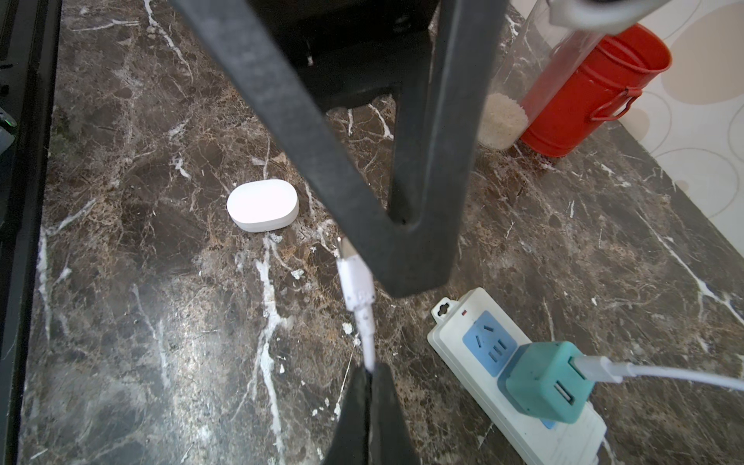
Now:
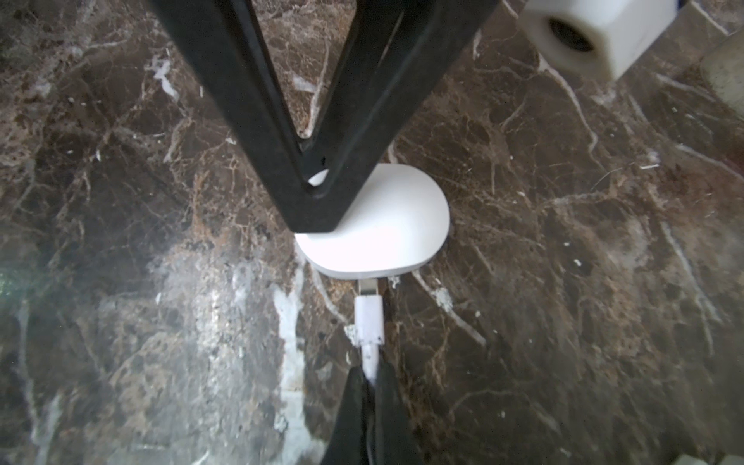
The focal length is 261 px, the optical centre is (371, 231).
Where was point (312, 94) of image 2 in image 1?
[263, 166]
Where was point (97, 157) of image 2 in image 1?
[153, 214]
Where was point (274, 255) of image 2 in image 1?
[253, 246]
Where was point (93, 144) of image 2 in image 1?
[150, 207]
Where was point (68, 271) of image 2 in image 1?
[152, 268]
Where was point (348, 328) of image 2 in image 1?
[293, 272]
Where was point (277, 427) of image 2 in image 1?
[264, 316]
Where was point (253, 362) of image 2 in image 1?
[250, 293]
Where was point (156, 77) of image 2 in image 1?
[176, 168]
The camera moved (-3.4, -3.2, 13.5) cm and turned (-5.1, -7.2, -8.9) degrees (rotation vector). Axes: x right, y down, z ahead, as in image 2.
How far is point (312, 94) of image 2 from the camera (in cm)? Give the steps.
Same point in image 1: (263, 166)
Lens distortion: small, but non-square pixels can throw off triangulation
Estimated depth: about 14.2 cm
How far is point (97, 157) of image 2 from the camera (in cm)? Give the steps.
Same point in image 1: (153, 214)
Lens distortion: small
With the camera's turn undone = (153, 214) rotated by (5.1, 7.2, 8.9) degrees = (207, 164)
Parallax in x = 207 - 97 = 110 px
Pixels from centre = 207 - 371 = -164 px
Depth = (focal length * move right - pixels from centre * move ahead) / parallax = (261 * (-3.4) - (-164) * 13.5) / 110 = (-887.4 - (-2214)) / 110 = 1326.6 / 110 = 12.1 cm
